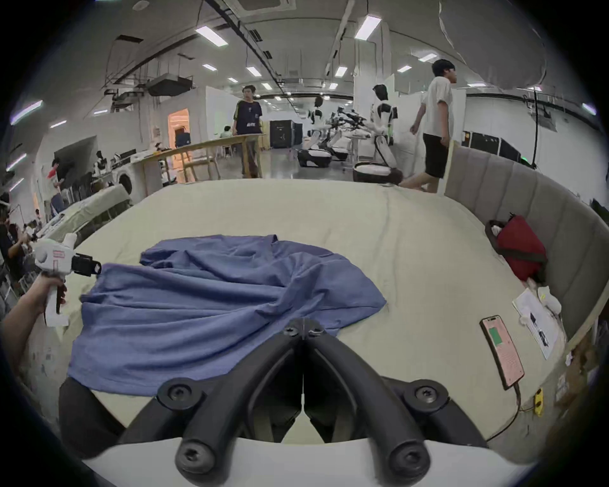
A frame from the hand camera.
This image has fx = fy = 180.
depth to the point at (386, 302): 288 mm
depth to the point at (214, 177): 2850 mm
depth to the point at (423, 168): 2375 mm
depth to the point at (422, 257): 392 mm
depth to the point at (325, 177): 2879 mm
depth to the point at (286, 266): 333 mm
